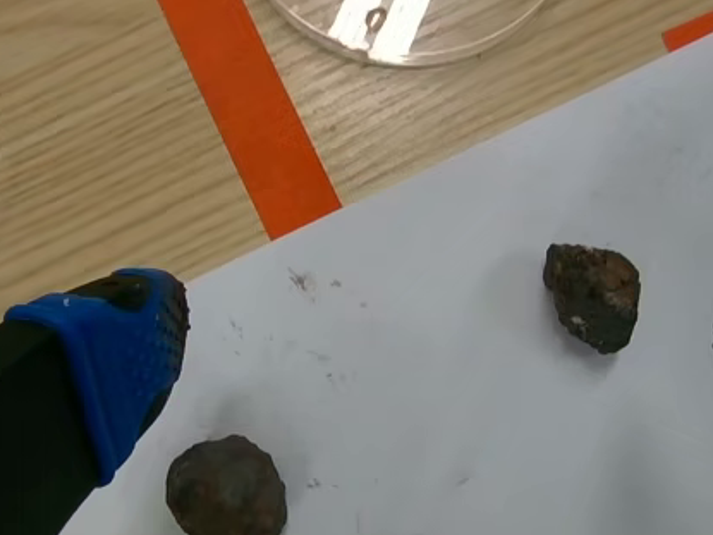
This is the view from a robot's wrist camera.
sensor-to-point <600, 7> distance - 17.9 centimetres
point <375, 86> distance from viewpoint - 17.7 centimetres
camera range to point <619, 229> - 17.2 centimetres
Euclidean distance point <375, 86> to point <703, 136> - 8.7 centimetres
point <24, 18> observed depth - 18.1 centimetres
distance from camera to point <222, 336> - 17.0 centimetres
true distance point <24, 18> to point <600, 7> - 15.0 centimetres
